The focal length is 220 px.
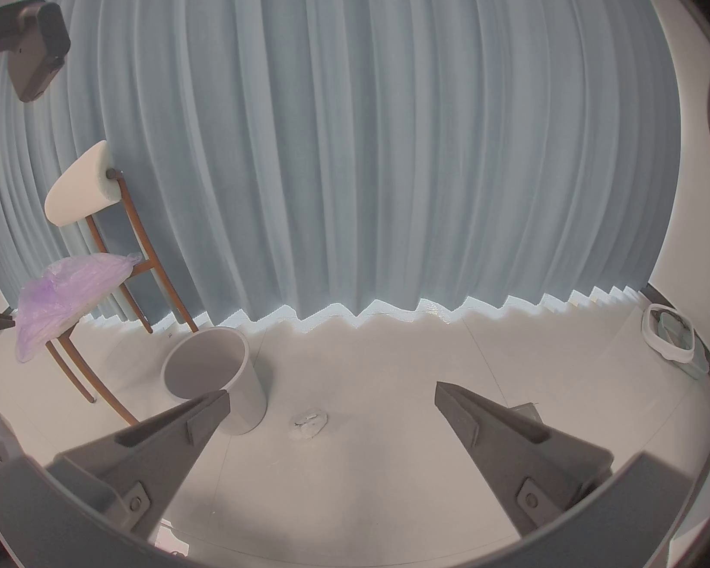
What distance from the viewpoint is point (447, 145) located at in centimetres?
54.5

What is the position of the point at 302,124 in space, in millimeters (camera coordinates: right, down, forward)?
(-139, -445, 533)

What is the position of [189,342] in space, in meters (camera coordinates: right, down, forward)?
(-0.438, 0.157, 0.491)

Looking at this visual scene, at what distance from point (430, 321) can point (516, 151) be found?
0.65 metres

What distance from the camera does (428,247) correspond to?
74.6 centimetres

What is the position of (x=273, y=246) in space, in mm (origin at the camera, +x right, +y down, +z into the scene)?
(-275, -127, 722)

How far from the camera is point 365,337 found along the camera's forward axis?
2.573 feet

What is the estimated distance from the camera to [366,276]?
0.80m

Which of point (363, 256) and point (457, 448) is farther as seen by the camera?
point (363, 256)

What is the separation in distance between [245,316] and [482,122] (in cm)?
107.2

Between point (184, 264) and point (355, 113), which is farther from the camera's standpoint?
point (184, 264)

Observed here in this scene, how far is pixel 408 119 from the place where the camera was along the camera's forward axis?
501 millimetres

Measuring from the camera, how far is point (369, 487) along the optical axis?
1.282 feet

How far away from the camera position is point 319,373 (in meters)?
0.66

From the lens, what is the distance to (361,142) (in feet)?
1.78

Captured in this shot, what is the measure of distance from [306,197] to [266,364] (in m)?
0.56

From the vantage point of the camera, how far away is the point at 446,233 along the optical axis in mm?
705

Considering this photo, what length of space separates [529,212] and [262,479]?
1.11 metres

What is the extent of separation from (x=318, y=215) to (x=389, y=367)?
0.53 metres

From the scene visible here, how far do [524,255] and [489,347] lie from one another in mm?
379
